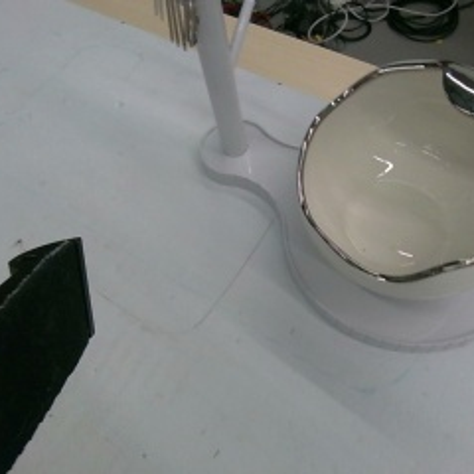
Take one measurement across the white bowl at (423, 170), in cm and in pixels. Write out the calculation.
Physical size ≈ 13.0 cm
Edge pixels: (421, 62), (421, 297)
Apparent size = 297 − 62 = 235 px
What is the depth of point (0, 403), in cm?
6.3
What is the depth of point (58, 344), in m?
0.079
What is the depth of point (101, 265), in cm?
32.2
